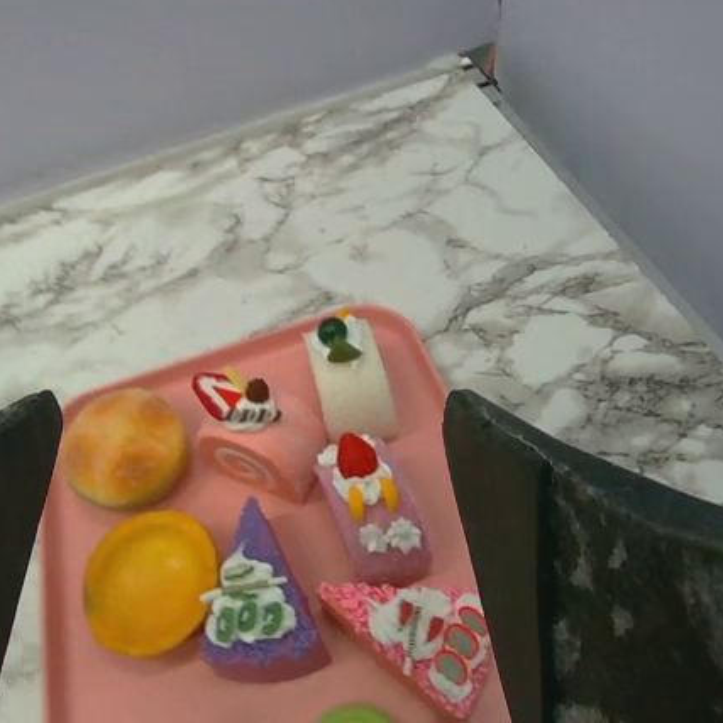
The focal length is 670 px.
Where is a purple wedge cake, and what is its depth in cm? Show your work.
Pixel: (261, 637)
Opposite edges: (208, 615), (294, 579)
Size in pixels = √((294 − 208)² + (615 − 579)²) = 93 px
Actual size ≈ 3.8 cm
Depth = focal length × actual size / size in pixels = 670 × 3.8 / 93 = 27.4 cm
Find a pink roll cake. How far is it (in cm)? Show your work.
Pixel: (371, 498)
Opposite edges: (337, 524), (411, 494)
Size in pixels = √((411 − 337)² + (524 − 494)²) = 80 px
Actual size ≈ 3.3 cm
Depth = focal length × actual size / size in pixels = 670 × 3.3 / 80 = 27.6 cm
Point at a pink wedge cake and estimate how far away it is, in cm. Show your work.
Pixel: (427, 634)
Opposite edges: (381, 667), (446, 588)
Size in pixels = √((446 − 381)² + (667 − 588)²) = 102 px
Actual size ≈ 4.0 cm
Depth = focal length × actual size / size in pixels = 670 × 4.0 / 102 = 26.3 cm
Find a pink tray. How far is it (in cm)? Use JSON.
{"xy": [95, 684], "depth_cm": 29.4}
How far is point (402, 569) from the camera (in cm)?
27.4
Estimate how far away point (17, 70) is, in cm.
48.1
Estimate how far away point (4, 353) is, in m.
0.438
